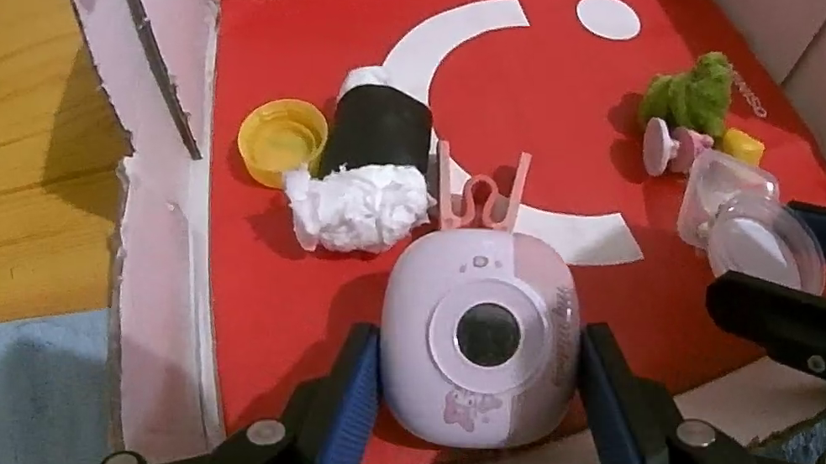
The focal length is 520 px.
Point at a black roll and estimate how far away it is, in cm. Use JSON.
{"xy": [383, 127], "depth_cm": 15.5}
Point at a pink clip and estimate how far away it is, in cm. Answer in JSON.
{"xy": [484, 202], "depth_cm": 15.4}
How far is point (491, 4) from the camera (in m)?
0.222
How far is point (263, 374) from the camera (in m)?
0.126
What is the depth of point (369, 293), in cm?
14.4
